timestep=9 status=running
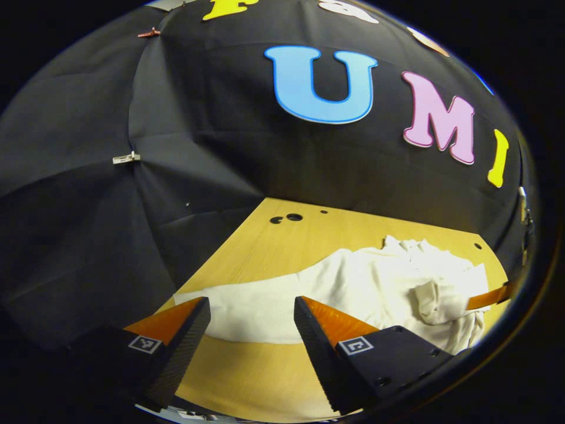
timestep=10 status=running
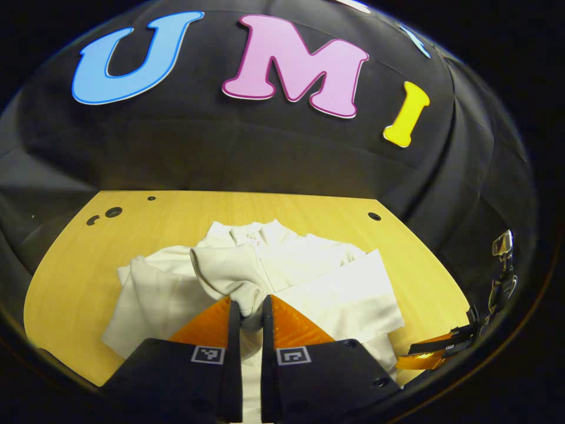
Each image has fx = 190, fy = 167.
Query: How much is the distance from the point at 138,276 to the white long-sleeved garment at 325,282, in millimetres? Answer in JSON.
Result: {"result_mm": 315}
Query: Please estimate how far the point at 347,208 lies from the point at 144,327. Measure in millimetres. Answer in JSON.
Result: {"result_mm": 664}
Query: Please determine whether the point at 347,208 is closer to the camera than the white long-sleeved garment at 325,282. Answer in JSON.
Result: {"result": false}
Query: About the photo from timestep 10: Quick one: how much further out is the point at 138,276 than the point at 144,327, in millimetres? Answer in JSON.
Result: {"result_mm": 57}
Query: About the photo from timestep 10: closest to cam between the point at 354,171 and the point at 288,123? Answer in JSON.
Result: {"result": "point at 288,123"}
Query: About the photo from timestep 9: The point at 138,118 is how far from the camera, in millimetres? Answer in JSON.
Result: {"result_mm": 425}
